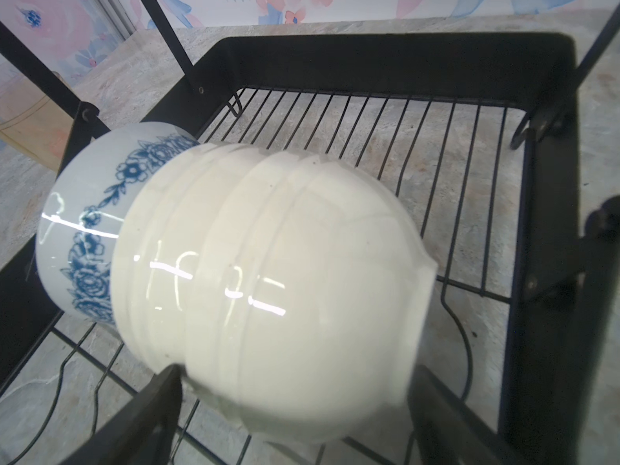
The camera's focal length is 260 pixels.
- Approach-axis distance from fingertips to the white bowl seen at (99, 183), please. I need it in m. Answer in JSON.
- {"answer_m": 0.047}
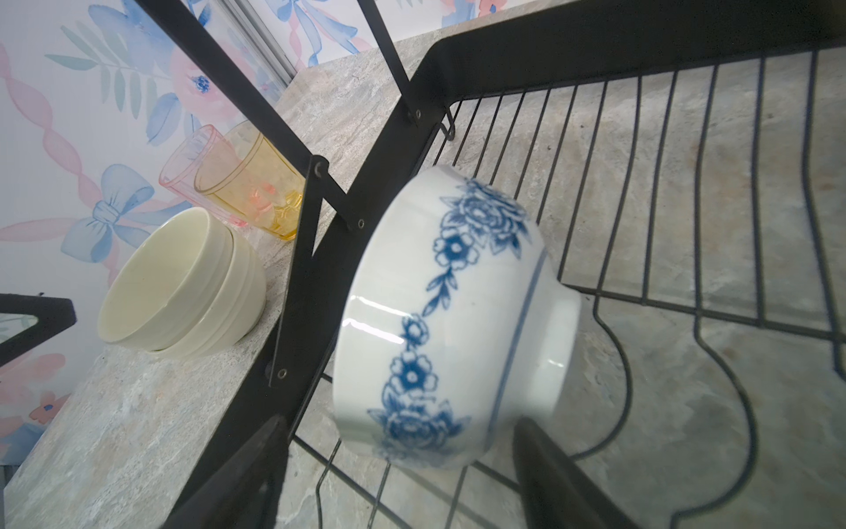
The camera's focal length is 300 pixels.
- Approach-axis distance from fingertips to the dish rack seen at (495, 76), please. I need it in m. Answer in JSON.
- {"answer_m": 0.201}
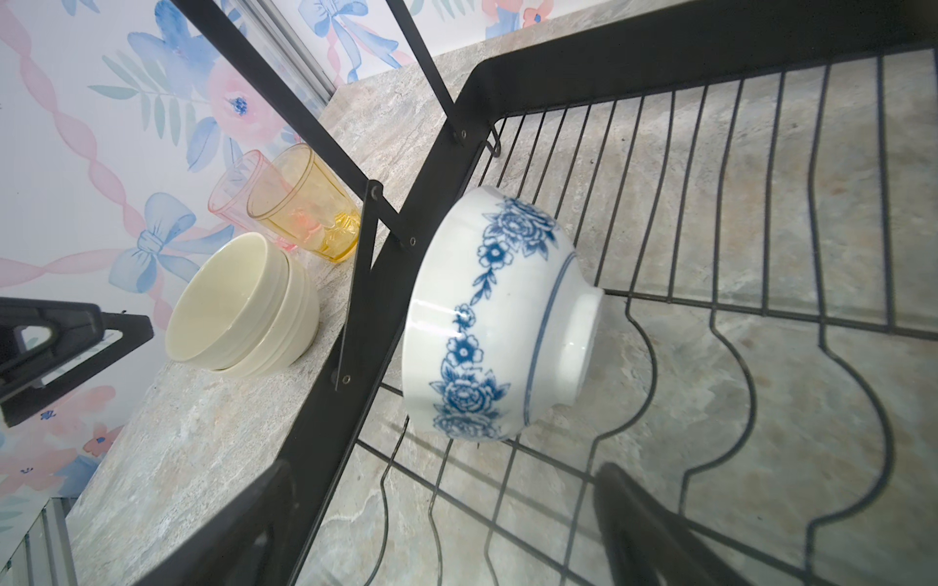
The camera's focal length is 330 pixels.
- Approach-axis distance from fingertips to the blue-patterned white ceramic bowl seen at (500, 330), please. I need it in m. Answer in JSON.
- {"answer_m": 0.029}
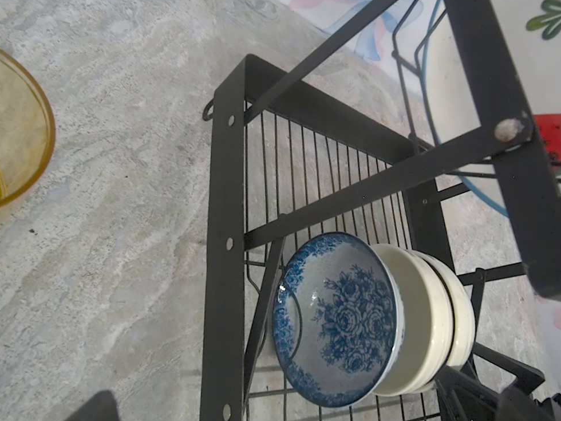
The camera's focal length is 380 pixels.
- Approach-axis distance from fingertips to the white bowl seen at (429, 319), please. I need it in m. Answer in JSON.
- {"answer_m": 0.156}
